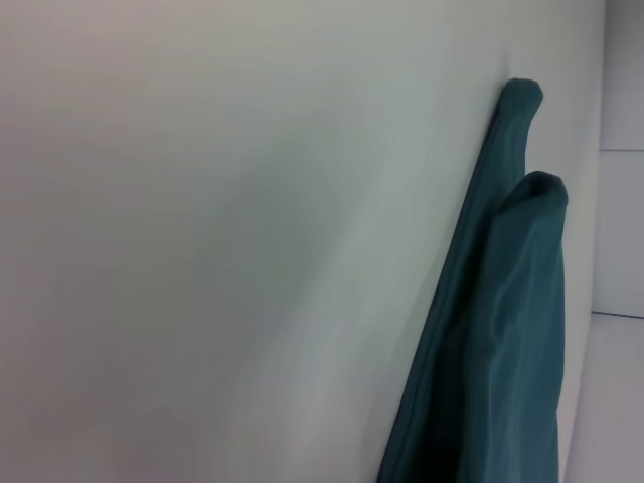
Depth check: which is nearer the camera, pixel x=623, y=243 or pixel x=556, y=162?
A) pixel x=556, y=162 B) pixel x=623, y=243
A) pixel x=556, y=162
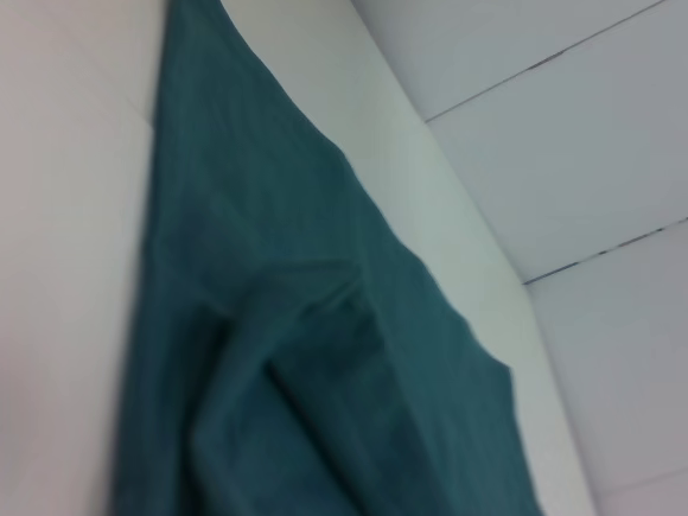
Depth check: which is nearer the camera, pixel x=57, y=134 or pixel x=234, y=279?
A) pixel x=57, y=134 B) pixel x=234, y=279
A) pixel x=57, y=134
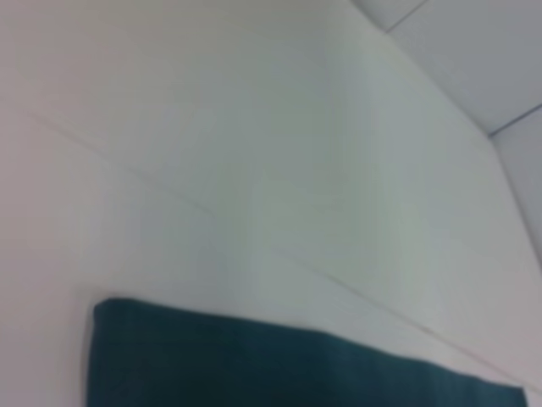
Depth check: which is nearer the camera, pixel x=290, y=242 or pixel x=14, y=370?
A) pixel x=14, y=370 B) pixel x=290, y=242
A) pixel x=14, y=370
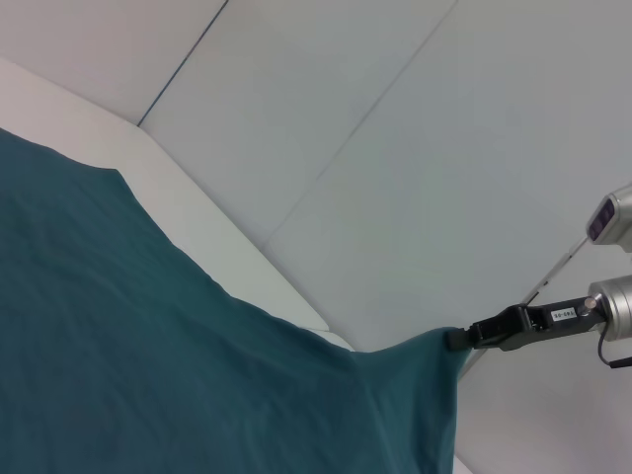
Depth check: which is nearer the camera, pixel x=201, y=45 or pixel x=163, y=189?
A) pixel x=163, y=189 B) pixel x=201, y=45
A) pixel x=163, y=189
